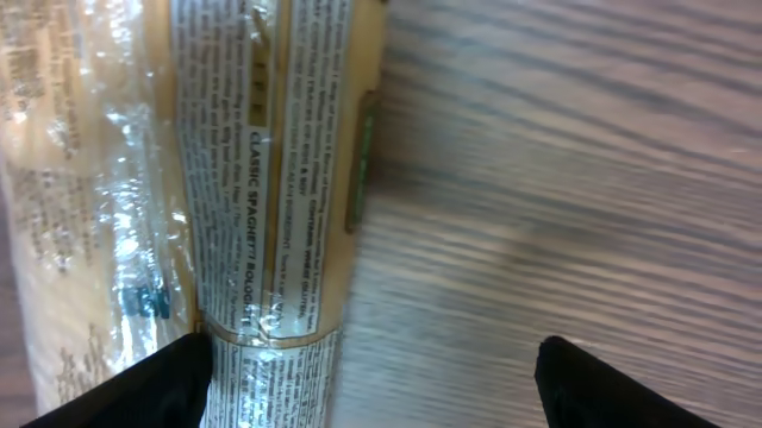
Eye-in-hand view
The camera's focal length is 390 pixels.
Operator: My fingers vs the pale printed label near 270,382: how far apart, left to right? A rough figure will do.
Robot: Just about 26 mm to the left.
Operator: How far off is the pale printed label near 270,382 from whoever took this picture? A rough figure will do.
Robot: Depth: 95 mm.
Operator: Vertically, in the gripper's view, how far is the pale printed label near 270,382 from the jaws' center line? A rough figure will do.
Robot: I'd say 7 mm down.
